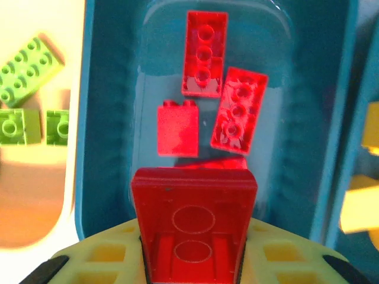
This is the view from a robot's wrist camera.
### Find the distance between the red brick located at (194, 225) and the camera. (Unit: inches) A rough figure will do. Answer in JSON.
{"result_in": 3}

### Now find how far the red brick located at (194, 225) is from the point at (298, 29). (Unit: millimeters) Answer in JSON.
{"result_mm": 195}

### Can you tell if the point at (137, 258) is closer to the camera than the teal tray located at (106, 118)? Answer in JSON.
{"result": true}

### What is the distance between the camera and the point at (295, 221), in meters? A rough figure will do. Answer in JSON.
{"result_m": 0.17}

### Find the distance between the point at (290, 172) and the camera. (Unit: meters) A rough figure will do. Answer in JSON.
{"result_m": 0.19}

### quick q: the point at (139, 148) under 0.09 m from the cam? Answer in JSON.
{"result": false}

